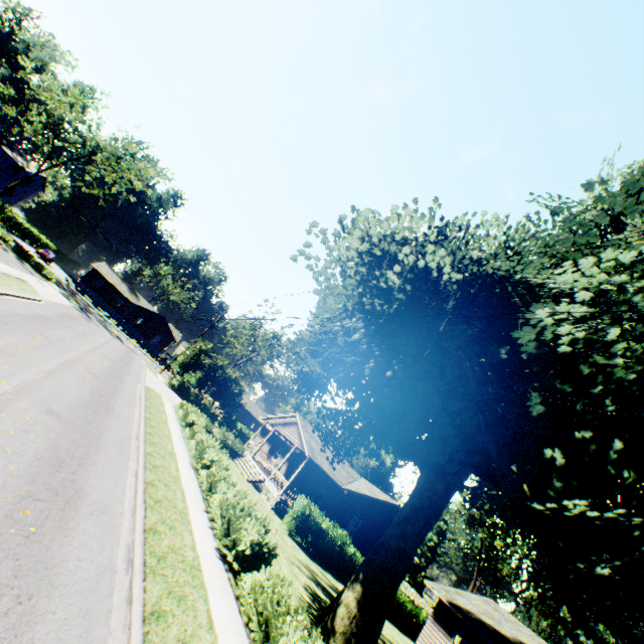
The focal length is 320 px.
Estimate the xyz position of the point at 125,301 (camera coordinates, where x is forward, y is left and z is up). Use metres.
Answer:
(64.75, 39.56, 4.15)

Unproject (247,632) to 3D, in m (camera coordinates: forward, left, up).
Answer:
(7.62, 1.78, -7.35)

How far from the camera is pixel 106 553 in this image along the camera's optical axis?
6344 millimetres

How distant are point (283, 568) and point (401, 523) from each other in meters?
5.84

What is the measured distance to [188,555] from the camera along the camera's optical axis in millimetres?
8477

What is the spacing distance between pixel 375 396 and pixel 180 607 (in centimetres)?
894

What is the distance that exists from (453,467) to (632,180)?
9181 mm

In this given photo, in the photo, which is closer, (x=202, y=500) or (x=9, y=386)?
(x=9, y=386)

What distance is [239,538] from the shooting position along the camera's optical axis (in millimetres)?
10180

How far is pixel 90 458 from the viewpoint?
29.6 ft

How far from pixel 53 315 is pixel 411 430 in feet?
77.3

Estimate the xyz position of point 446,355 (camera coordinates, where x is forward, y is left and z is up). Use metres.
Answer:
(9.44, -3.64, -0.99)

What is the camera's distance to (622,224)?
14531 mm

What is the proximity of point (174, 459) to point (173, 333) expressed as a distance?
202 ft

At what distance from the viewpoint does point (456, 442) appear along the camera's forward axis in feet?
34.1

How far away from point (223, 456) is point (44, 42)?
101 meters

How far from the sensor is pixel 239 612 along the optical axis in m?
8.13

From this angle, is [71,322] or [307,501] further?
[71,322]

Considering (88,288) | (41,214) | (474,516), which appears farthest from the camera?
(41,214)

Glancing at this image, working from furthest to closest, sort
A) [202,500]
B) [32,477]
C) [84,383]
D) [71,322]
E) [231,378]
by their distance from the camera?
[231,378] > [71,322] > [84,383] > [202,500] > [32,477]

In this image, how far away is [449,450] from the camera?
1061 cm

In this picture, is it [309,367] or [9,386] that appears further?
[309,367]

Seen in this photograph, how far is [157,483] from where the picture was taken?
35.8 feet
